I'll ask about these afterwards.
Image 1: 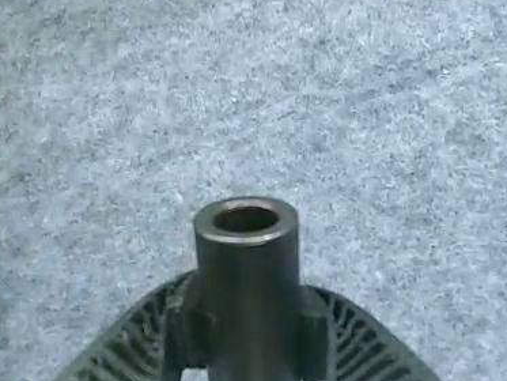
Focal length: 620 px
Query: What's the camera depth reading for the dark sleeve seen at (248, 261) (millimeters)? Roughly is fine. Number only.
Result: 101
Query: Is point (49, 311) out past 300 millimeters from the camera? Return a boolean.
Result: false
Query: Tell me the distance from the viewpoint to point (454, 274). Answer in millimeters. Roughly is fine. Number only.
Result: 164
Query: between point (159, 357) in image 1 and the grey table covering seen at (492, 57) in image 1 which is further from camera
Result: grey table covering seen at (492, 57) in image 1
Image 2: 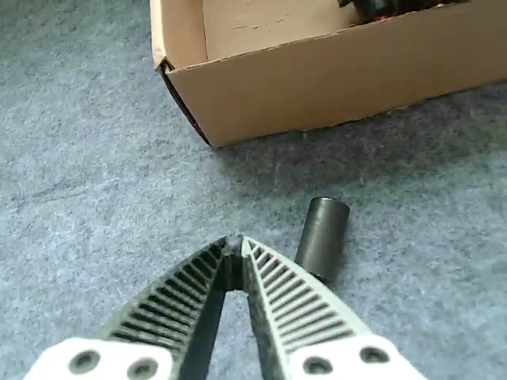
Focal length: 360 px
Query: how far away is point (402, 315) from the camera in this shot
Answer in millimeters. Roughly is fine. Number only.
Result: 140
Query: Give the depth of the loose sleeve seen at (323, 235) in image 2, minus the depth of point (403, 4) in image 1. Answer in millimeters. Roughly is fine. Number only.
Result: -43
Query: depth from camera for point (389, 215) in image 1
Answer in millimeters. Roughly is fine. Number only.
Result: 172
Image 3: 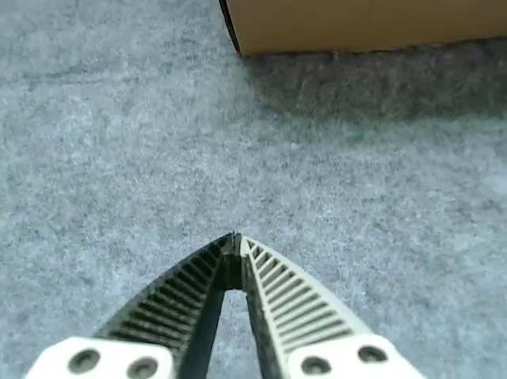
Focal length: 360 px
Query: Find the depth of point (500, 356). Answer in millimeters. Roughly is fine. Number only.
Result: 151
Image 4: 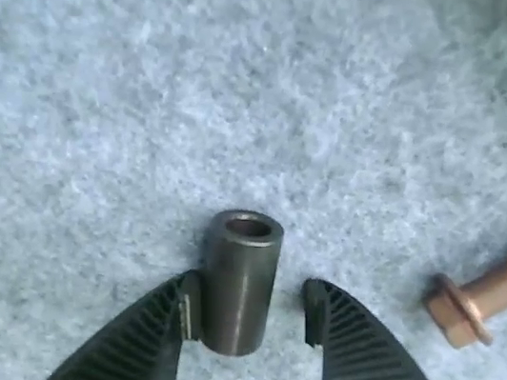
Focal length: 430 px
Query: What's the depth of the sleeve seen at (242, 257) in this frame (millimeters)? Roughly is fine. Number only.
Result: 111
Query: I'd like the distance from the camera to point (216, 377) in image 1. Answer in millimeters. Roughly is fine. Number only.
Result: 113
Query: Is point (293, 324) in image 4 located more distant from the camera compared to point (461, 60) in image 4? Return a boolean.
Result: true
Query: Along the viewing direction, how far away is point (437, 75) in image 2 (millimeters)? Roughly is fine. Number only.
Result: 159
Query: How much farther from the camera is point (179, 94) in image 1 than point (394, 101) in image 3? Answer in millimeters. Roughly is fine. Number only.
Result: 27
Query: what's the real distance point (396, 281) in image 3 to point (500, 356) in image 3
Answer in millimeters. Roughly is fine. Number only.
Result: 52
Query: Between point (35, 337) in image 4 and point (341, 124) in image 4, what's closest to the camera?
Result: point (341, 124) in image 4
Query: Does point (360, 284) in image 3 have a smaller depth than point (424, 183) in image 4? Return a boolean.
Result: false
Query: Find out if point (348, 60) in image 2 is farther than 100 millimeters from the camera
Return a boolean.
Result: true
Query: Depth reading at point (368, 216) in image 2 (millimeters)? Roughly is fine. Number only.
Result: 154
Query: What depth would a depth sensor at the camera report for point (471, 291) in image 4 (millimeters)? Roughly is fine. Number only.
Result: 137
